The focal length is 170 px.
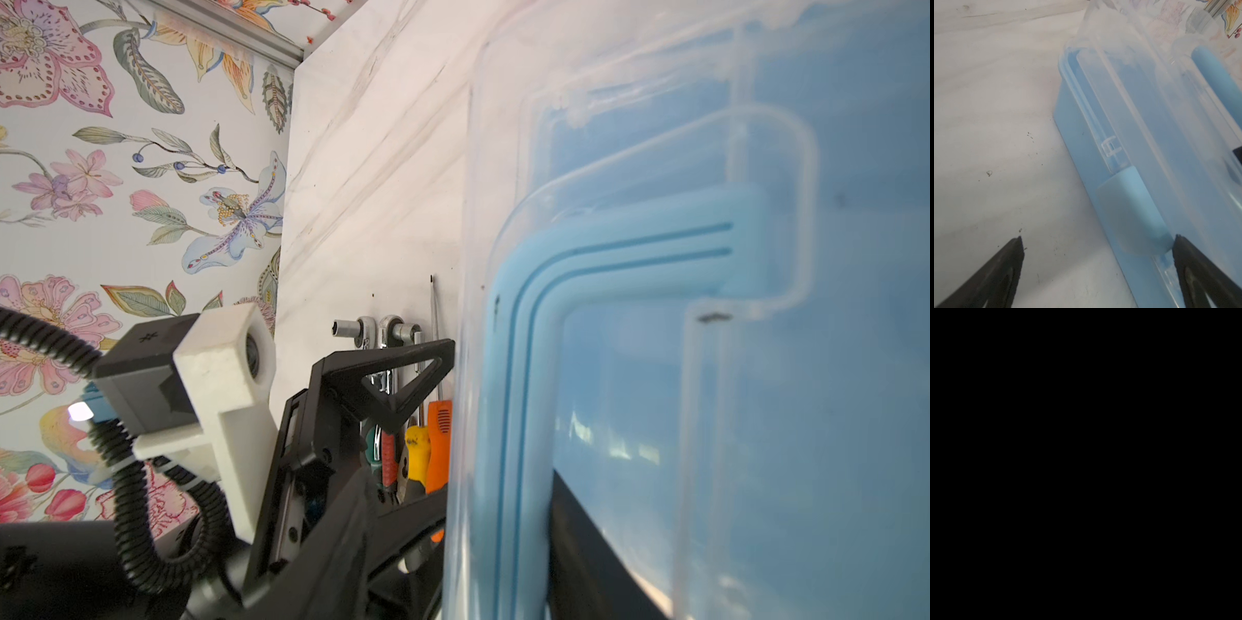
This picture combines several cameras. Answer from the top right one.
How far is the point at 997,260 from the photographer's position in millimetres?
79

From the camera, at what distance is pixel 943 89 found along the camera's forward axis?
0.17 metres

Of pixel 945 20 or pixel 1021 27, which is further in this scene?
pixel 1021 27

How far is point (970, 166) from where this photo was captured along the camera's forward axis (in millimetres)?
151

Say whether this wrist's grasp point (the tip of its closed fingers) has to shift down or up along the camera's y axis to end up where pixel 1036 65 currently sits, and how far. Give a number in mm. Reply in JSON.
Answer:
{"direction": "up", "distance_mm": 153}

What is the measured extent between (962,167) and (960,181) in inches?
0.42

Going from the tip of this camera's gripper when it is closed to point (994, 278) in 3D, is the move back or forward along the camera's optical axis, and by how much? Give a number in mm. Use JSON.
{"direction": "back", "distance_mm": 21}

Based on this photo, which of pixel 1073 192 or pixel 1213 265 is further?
pixel 1073 192

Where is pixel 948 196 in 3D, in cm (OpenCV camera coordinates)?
(-10.5, 3.0, 13.9)

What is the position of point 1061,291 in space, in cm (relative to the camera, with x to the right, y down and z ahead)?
(-2.1, 10.2, 14.0)

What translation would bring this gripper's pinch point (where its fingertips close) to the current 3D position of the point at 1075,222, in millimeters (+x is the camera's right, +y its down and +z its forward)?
(-17, 11, 68)

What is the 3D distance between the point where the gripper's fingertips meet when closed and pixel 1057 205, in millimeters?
76

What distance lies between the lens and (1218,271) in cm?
6.6

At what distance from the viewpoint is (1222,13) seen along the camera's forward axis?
1.668 feet

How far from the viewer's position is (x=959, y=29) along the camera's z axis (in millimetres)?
199

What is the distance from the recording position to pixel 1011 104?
18.5 centimetres

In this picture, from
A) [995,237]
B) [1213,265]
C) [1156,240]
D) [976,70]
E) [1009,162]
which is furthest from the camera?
[976,70]

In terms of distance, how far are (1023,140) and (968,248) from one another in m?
0.09

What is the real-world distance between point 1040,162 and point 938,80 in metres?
0.12

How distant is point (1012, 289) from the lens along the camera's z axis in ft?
0.29

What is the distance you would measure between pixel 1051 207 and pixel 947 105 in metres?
0.13

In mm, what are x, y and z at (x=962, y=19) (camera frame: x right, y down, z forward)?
(-144, -146, 207)

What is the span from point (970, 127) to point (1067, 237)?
0.13m

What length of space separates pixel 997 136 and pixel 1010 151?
0.02 m

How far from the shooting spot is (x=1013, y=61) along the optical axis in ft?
0.68

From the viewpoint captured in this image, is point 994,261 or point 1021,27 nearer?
point 994,261

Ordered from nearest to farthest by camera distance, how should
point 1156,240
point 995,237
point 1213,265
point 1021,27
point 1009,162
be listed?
point 1213,265 → point 1156,240 → point 995,237 → point 1009,162 → point 1021,27
